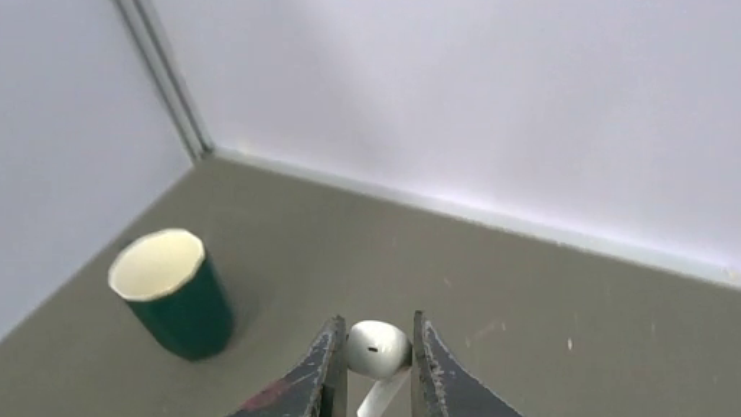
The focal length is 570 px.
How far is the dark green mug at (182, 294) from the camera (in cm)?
54.1
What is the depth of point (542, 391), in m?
0.483
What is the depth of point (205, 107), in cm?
79.5
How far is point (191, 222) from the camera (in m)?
0.713
